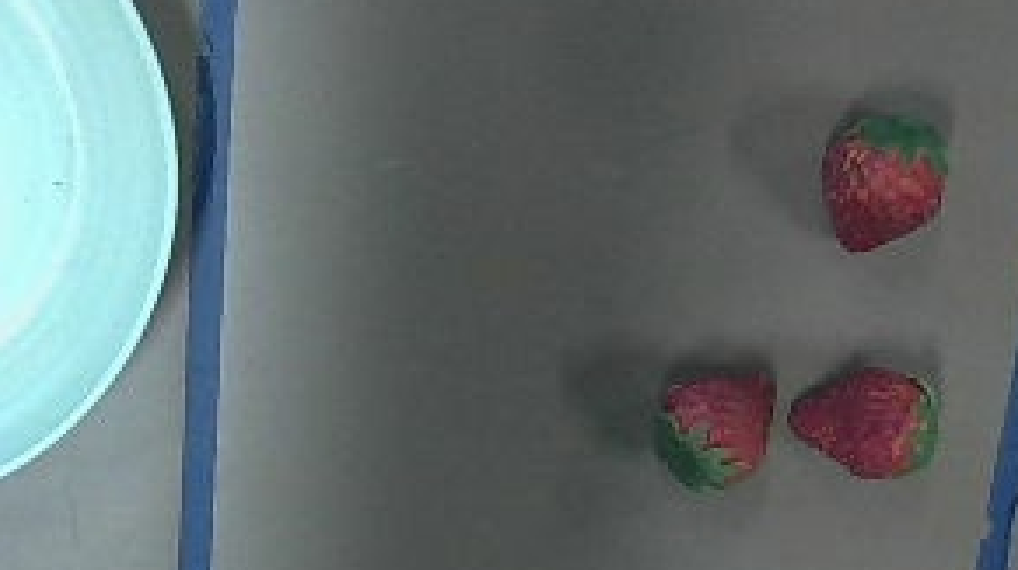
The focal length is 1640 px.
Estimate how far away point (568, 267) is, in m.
0.463
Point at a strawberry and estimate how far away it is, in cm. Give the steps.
Location: (879, 166)
Opposite edges: (885, 117), (885, 243)
Apparent size = 243 - 117 = 126 px
Physical size ≈ 3.3 cm
Depth = focal length * physical size / apparent size = 1640 * 3.3 / 126 = 43.0 cm
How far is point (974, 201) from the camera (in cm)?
45.6
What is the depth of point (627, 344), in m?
0.469
